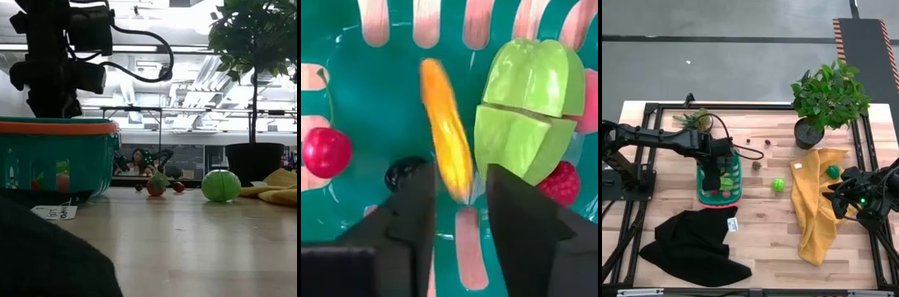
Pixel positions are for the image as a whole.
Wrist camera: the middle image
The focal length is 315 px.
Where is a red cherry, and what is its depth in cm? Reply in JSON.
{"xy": [326, 151], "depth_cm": 15.3}
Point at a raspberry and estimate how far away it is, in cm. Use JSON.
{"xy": [560, 184], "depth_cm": 16.0}
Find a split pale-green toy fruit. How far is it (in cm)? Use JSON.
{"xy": [527, 108], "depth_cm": 13.3}
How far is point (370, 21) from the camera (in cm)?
16.0
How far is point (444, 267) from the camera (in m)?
0.182
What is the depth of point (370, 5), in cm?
15.7
